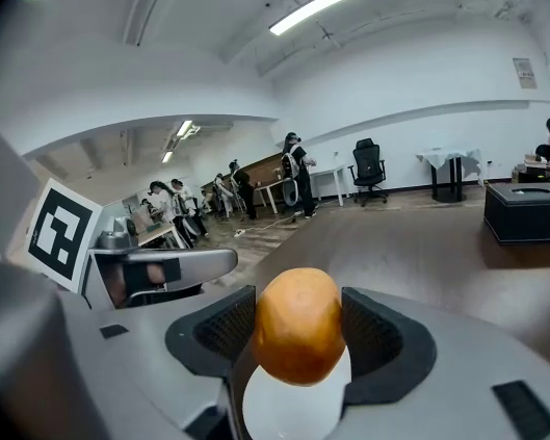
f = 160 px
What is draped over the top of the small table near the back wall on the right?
A light-coloured cloth.
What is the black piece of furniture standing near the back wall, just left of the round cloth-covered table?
It is a black office chair.
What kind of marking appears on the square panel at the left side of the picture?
The panel bears a black-and-white blocky square marker pattern.
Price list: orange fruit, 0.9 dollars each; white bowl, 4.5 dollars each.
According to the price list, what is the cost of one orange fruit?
0.9 dollars
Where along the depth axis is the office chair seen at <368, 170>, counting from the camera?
~247 cm
